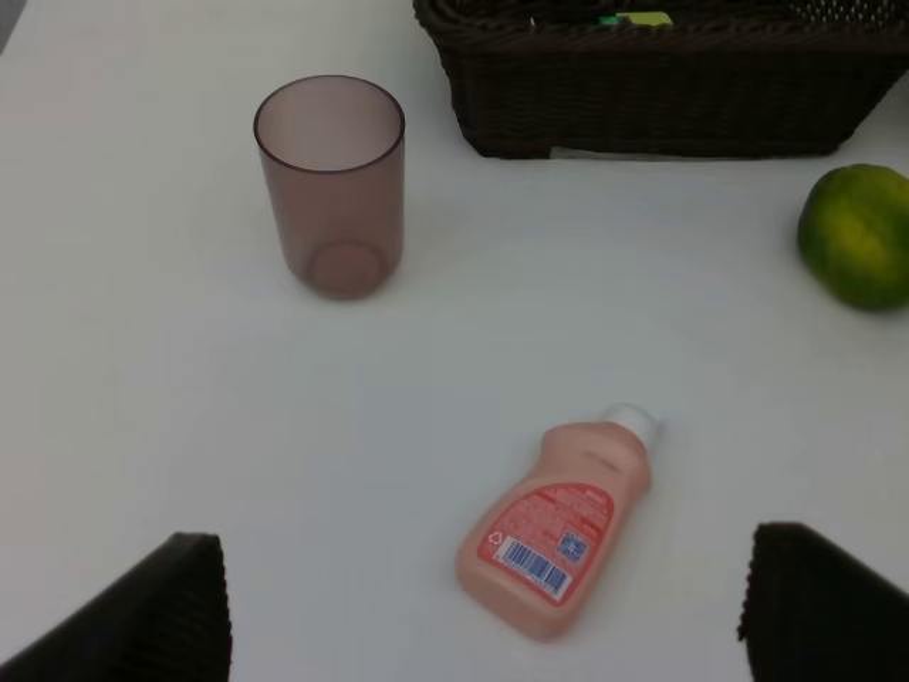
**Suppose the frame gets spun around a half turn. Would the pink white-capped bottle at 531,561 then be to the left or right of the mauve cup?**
left

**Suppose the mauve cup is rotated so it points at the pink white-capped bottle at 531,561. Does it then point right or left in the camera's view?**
right

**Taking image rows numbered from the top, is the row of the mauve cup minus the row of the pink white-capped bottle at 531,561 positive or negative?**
negative

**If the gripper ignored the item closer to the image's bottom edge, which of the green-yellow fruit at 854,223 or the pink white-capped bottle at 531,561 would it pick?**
the green-yellow fruit

